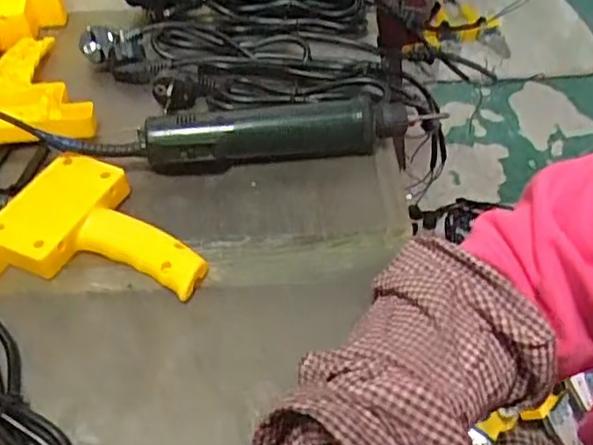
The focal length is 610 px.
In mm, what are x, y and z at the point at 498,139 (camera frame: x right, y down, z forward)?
(532, -218, 1616)

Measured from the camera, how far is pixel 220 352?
39.2 cm

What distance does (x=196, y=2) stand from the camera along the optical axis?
23.91 inches

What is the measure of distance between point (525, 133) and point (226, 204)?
1.357 metres

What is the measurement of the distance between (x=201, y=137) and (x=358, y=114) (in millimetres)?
127

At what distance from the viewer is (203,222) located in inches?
18.05

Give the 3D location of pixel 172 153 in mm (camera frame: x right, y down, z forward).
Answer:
(-98, -54, 479)

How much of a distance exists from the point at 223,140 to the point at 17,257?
0.573 ft

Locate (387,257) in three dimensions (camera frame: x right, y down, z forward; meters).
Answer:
(0.065, 0.025, 0.435)

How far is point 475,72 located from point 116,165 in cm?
149.8

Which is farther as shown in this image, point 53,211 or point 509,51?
point 509,51

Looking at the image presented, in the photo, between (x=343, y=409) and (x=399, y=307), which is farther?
(x=399, y=307)

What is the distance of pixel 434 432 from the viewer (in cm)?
26.5

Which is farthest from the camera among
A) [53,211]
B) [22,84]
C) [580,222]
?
[22,84]

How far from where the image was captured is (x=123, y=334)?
1.316 ft

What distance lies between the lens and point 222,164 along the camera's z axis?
19.09 inches

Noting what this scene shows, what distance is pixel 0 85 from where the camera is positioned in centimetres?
54.9

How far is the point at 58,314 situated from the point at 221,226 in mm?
130

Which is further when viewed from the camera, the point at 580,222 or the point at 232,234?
the point at 232,234

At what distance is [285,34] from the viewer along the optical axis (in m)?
0.593

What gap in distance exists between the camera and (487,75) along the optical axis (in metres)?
1.817

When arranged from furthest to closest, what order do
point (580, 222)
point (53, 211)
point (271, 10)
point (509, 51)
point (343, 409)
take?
1. point (509, 51)
2. point (271, 10)
3. point (53, 211)
4. point (580, 222)
5. point (343, 409)

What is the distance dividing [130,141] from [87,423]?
0.225 meters
